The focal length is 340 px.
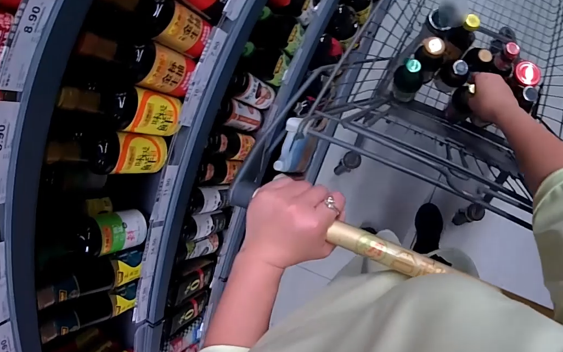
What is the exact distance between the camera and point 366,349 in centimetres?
18.1

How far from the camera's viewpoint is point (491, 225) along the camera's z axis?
107.8cm

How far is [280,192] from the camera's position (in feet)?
1.131

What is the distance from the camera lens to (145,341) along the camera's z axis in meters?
0.617

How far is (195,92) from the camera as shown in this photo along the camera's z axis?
0.530 meters

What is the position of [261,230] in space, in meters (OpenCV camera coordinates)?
(-0.021, 0.056, 0.349)

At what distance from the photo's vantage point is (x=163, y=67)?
1.458 ft

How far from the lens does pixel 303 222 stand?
12.74 inches

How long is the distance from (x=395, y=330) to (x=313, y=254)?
0.579ft

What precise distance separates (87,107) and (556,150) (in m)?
0.566

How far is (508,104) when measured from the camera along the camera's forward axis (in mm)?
364

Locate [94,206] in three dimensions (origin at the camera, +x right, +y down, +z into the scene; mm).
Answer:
(-361, 42, 572)

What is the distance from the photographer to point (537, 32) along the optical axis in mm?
681

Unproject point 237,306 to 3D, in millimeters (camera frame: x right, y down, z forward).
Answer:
(-51, 136, 338)
